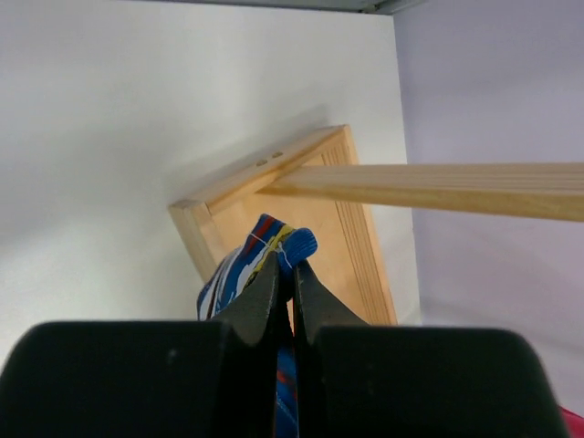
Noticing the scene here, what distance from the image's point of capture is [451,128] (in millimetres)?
568

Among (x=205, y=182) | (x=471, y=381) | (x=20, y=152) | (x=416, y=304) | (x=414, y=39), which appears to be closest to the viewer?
(x=471, y=381)

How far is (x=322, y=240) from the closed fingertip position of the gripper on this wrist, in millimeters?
347

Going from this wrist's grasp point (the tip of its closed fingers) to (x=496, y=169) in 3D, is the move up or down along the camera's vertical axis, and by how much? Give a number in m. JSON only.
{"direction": "up", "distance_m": 0.053}

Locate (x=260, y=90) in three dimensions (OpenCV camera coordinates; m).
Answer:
(-0.037, -0.150, 0.412)

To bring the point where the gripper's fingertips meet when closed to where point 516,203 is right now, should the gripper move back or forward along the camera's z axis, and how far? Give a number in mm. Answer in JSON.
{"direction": "forward", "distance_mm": 52}

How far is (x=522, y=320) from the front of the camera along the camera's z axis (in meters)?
0.597

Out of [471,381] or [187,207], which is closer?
[471,381]

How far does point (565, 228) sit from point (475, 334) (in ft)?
1.966

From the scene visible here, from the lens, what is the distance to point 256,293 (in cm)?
10.2

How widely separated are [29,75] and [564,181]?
1.212 ft

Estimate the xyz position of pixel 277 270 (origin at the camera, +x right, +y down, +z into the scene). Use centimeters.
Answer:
(-0.5, 1.8, 12.7)

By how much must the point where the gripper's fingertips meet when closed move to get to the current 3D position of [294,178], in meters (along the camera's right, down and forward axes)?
(0.005, -0.062, 0.217)

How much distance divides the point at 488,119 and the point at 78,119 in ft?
1.729

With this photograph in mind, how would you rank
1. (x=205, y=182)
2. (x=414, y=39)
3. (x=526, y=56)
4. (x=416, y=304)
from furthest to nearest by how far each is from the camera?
(x=416, y=304), (x=414, y=39), (x=526, y=56), (x=205, y=182)

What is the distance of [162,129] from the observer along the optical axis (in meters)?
0.341

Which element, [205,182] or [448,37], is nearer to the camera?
[205,182]

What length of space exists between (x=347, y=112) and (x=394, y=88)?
0.131 m

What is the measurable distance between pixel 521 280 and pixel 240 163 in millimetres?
489

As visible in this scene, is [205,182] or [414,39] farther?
[414,39]

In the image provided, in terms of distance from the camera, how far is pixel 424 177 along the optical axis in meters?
0.262

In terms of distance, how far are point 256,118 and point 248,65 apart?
5.8 cm

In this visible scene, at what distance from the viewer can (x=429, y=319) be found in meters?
0.731

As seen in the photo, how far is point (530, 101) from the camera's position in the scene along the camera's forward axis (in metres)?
0.483

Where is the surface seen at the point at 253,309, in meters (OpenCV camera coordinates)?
(-0.010, 0.022, 0.090)

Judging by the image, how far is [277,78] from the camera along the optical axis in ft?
1.400

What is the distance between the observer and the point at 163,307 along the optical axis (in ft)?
1.174
